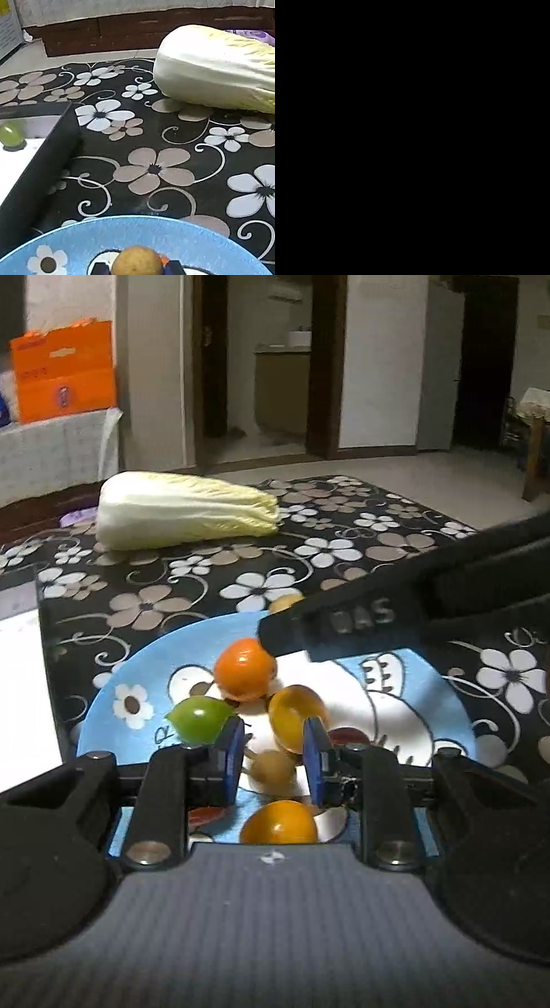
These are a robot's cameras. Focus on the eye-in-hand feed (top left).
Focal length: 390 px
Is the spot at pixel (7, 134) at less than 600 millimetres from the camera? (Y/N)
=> Y.
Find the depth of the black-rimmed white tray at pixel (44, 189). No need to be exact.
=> Approximately 332 millimetres.
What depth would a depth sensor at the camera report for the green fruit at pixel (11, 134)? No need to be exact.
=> Approximately 411 millimetres.
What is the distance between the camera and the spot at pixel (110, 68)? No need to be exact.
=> Approximately 570 millimetres.
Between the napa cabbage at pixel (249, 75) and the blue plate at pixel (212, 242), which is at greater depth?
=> The napa cabbage.
